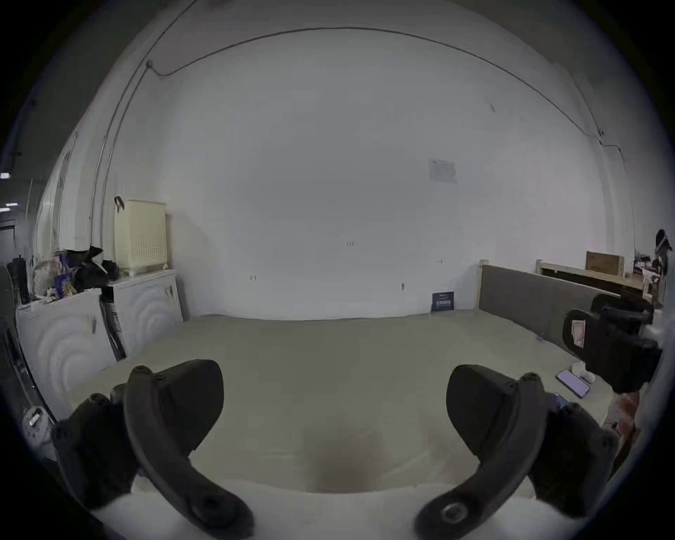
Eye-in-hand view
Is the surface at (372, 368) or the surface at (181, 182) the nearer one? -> The surface at (372, 368)
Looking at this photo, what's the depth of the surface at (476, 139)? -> Around 1111 millimeters
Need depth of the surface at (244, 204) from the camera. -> Around 1183 millimeters
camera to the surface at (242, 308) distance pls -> Around 1261 millimeters
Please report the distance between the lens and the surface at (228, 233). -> Around 1206 millimeters
